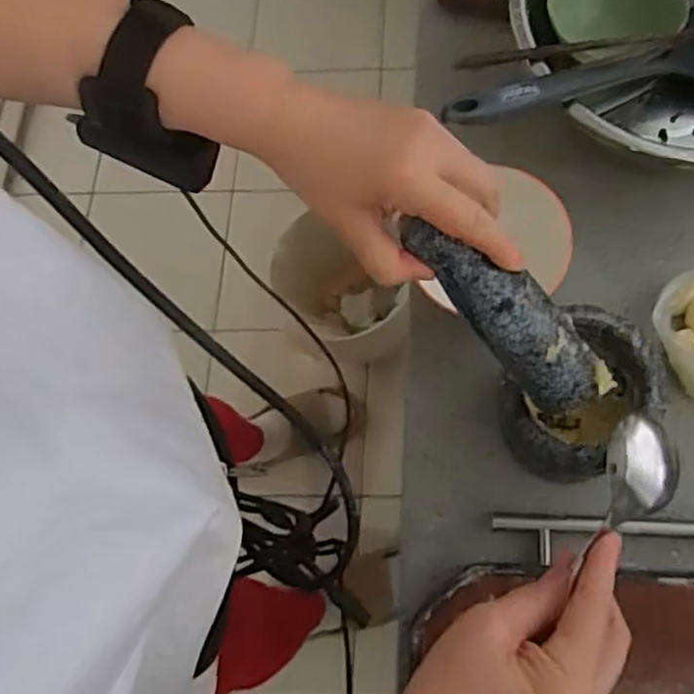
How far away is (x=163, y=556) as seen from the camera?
0.307 meters

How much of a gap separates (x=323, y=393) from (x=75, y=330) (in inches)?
37.27

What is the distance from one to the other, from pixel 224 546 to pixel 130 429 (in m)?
0.071

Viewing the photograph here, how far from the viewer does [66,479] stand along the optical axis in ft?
0.989

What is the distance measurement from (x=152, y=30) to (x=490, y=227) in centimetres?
18.2

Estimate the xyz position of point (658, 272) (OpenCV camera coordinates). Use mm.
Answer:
(252, -60, 532)

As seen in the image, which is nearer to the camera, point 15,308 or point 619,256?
point 15,308

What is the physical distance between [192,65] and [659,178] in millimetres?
400

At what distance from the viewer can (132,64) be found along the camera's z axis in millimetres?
321

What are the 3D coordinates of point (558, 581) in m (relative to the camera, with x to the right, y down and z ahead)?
(0.106, 0.113, 0.354)

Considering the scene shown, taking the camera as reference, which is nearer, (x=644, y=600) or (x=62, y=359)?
(x=62, y=359)

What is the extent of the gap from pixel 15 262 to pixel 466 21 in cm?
46.0

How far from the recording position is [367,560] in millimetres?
1213

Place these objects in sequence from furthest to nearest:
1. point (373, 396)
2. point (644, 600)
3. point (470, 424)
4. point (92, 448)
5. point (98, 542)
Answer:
1. point (373, 396)
2. point (470, 424)
3. point (644, 600)
4. point (92, 448)
5. point (98, 542)

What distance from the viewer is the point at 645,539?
1.575 ft

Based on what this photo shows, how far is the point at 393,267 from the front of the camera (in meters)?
0.350

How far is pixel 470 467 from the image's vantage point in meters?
0.517

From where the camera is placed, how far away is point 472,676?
31.4cm

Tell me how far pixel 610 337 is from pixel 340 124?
21.7 cm

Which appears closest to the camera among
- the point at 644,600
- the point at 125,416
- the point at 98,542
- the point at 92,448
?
the point at 98,542

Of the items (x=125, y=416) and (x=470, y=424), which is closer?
(x=125, y=416)

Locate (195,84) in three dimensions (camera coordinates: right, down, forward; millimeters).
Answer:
(-70, -124, 325)

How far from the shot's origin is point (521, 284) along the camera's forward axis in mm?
356
